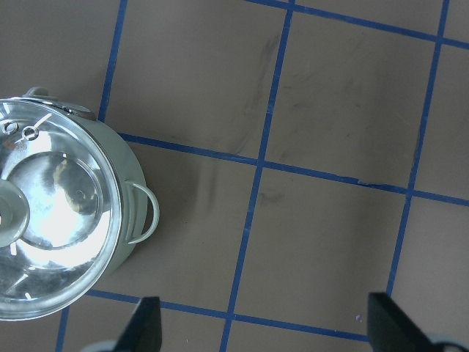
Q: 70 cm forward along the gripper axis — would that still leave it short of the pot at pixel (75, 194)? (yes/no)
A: No.
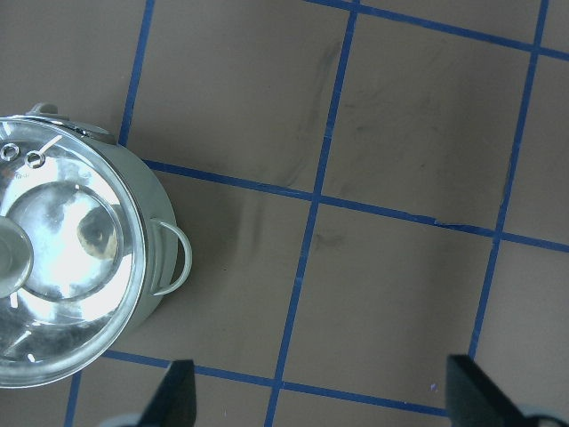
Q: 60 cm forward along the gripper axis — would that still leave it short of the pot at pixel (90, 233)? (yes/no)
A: No.
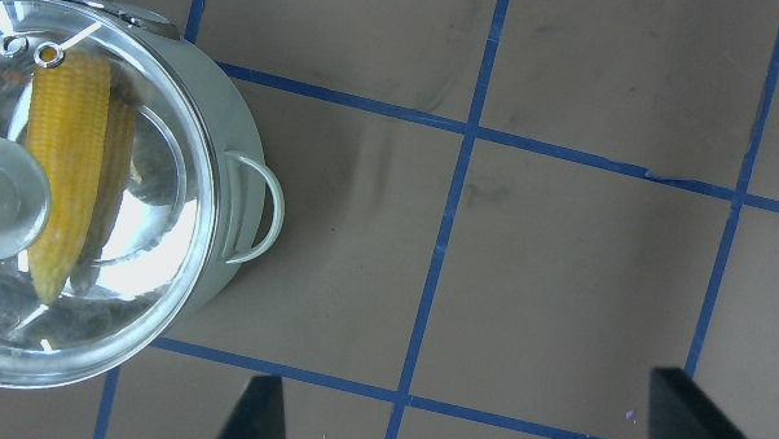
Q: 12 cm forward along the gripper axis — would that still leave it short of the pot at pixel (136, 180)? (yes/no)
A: Yes.
